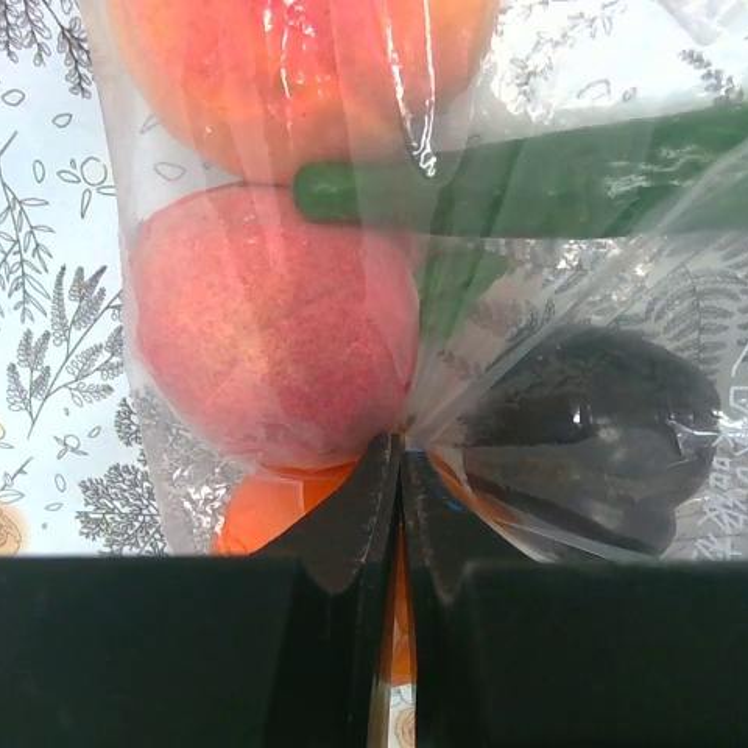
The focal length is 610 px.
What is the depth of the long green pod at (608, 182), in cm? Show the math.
Physical span ≈ 3.0 cm
Edge pixels: (602, 125), (615, 236)
Span in the image = √((615 - 602)² + (236 - 125)²) = 112 px
Distance = focal length · physical span / span in the image = 610 · 3.0 / 112 = 16.3 cm
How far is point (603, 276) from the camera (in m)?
0.179
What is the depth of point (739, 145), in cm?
16.1
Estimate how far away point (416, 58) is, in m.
0.160
